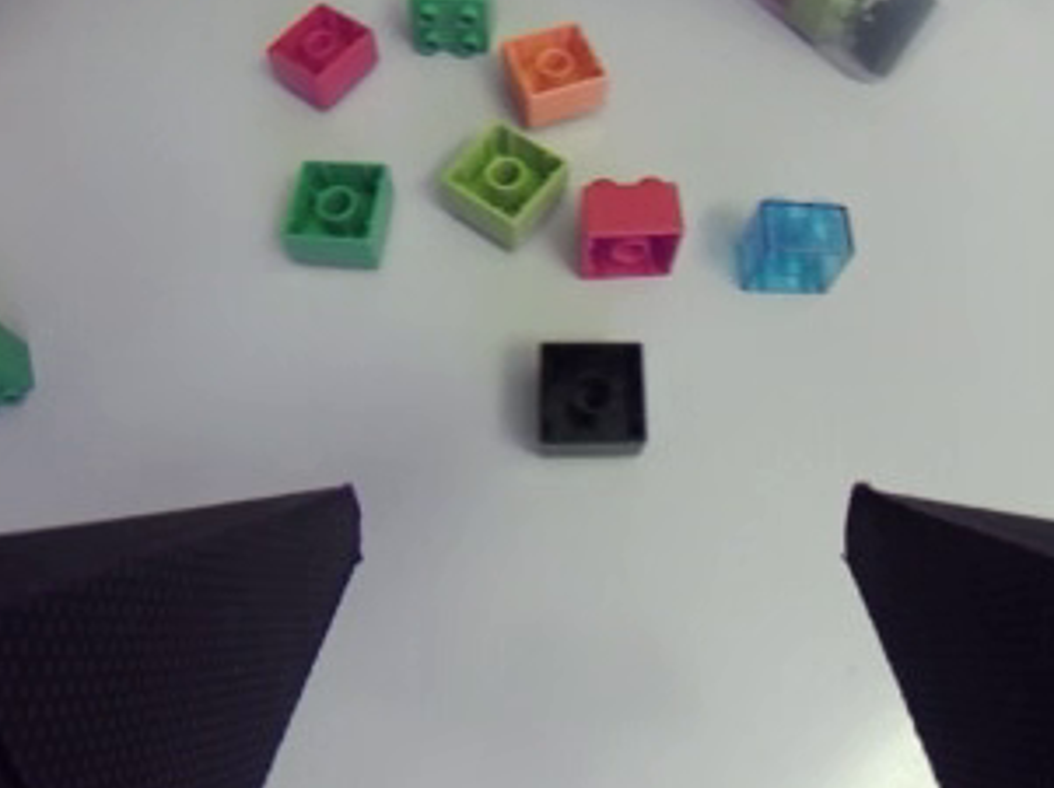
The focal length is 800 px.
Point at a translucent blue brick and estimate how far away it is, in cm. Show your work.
Position in the image: (796, 250)
Edges: (740, 246), (852, 246)
Size in the image = 852 - 740 = 112 px
Physical size ≈ 3.8 cm
Depth = focal length × physical size / size in the image = 800 × 3.8 / 112 = 27.1 cm
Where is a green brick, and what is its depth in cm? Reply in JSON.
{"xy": [344, 197], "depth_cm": 26.3}
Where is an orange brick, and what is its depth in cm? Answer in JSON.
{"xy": [555, 68], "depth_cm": 30.0}
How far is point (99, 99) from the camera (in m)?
0.294
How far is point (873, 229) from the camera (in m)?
0.298
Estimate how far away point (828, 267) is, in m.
0.267
